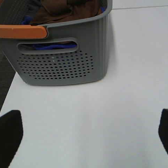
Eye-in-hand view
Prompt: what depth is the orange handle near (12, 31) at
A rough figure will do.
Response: Roughly 31 cm.

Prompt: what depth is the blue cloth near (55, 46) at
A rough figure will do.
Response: Roughly 35 cm.

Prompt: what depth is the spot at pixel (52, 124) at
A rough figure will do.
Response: Roughly 40 cm.

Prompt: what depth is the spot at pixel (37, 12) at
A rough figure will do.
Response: Roughly 52 cm.

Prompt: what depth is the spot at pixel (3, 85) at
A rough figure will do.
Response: Roughly 144 cm.

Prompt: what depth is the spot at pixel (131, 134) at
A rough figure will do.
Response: Roughly 36 cm.

